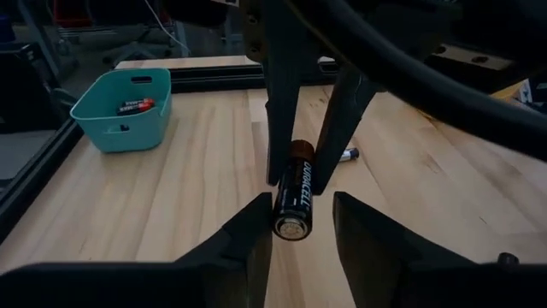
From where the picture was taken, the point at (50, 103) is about 1.866m away.
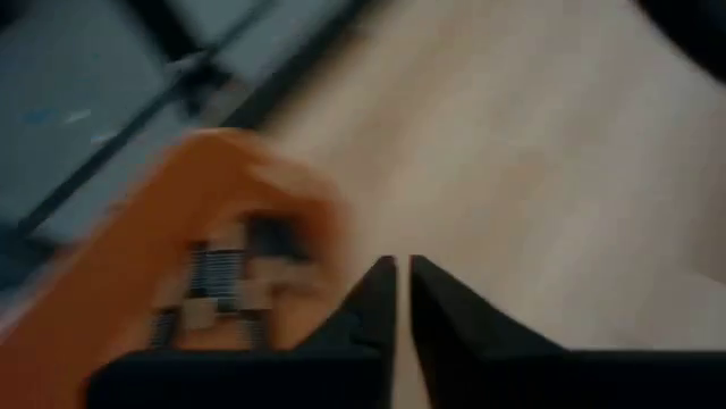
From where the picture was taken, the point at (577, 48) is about 0.248m away.
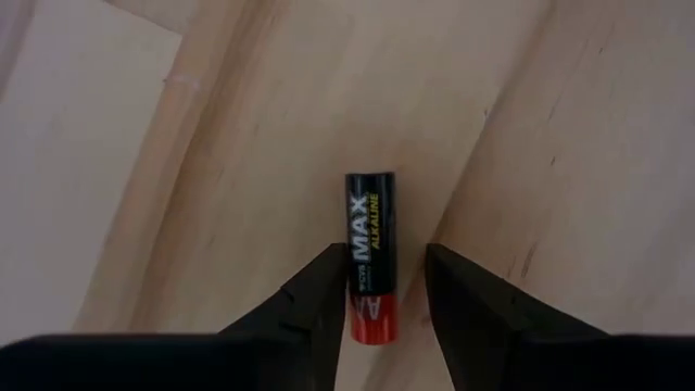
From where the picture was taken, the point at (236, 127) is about 0.104m away.
